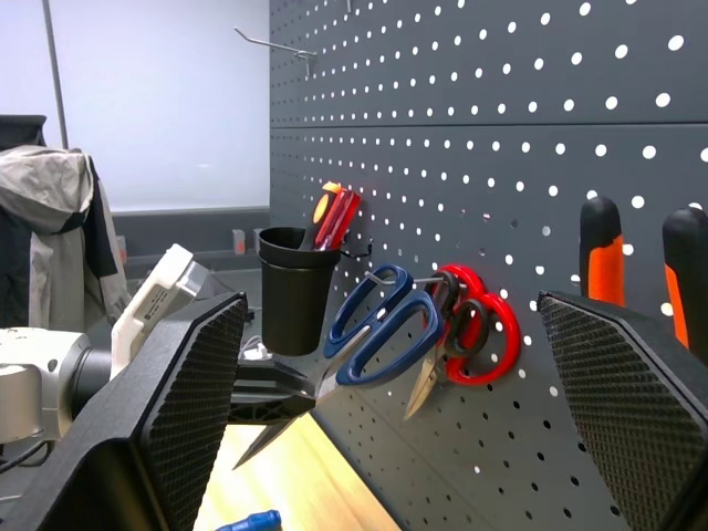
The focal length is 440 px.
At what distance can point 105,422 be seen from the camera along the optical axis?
6.1 centimetres

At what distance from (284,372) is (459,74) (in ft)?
0.75

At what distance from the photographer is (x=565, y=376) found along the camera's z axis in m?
0.10

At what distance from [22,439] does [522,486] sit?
30.6 cm

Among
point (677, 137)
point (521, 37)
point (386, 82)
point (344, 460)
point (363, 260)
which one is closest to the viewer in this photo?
point (677, 137)

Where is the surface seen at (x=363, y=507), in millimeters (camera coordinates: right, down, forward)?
(16, 253, 455)

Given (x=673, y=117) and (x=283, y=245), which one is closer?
(x=673, y=117)

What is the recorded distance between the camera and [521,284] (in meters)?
0.27

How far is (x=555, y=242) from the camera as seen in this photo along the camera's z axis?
24.1 centimetres

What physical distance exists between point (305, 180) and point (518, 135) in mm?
330

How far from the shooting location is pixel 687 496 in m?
0.06

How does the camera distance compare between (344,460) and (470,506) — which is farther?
(344,460)

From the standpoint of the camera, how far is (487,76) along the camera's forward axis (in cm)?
27.0

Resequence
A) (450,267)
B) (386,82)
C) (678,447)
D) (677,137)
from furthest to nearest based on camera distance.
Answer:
(386,82) > (450,267) > (677,137) > (678,447)

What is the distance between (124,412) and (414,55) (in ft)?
1.09

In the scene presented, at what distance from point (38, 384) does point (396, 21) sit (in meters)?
0.35

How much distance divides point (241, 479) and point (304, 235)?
283 mm

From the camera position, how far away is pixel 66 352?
24.5 centimetres

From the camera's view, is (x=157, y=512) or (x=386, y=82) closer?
(x=157, y=512)

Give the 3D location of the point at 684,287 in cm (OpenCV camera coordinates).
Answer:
(11.2, 0.7, 14.4)

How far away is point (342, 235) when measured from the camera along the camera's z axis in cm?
42.9

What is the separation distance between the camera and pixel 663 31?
0.18m

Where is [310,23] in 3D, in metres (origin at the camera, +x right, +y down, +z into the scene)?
(-0.043, -0.273, 0.487)
